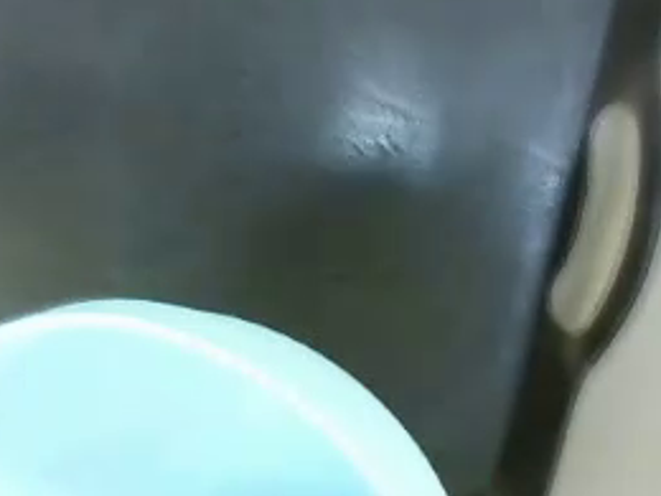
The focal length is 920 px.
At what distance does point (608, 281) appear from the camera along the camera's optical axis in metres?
0.316

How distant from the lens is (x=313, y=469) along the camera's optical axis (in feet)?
0.502

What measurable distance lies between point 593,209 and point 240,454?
21.2 cm

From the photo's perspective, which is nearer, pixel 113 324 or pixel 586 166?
pixel 113 324

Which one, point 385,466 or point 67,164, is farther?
point 67,164

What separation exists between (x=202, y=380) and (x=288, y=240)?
201 millimetres

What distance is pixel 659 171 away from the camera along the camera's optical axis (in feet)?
0.976

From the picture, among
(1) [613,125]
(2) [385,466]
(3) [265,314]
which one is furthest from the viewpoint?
(3) [265,314]

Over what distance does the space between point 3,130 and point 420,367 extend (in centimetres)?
19.2

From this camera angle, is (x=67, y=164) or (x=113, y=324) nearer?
(x=113, y=324)

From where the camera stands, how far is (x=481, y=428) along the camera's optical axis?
34.8cm

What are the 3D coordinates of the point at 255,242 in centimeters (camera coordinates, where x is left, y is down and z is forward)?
(2.9, -0.2, 35.0)

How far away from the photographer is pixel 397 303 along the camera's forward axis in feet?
1.133

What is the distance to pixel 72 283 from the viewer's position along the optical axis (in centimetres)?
36.6

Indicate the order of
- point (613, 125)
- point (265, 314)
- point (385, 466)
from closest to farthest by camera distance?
point (385, 466), point (613, 125), point (265, 314)

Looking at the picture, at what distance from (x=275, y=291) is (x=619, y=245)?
0.130 meters

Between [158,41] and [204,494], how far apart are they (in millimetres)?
224

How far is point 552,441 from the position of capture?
326 mm

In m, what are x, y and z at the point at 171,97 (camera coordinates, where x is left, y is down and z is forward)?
(0.061, -0.057, 0.345)

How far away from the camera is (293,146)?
34.1cm

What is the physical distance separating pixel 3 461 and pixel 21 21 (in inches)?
9.61

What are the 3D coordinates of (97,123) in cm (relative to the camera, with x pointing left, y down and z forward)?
(9.1, -4.9, 35.2)

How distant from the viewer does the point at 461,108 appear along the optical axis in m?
0.329
